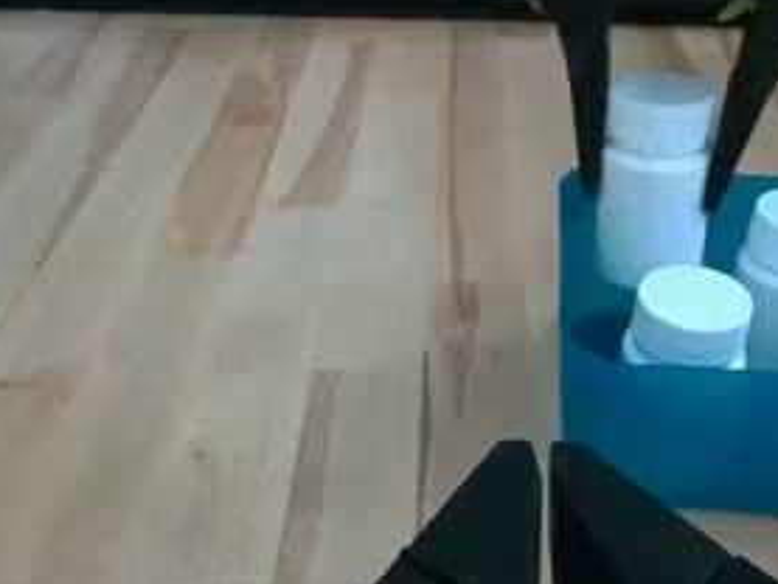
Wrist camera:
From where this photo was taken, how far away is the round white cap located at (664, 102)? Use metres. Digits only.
0.300

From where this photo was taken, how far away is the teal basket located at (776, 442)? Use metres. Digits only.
0.285

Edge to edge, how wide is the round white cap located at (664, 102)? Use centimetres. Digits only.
3.5

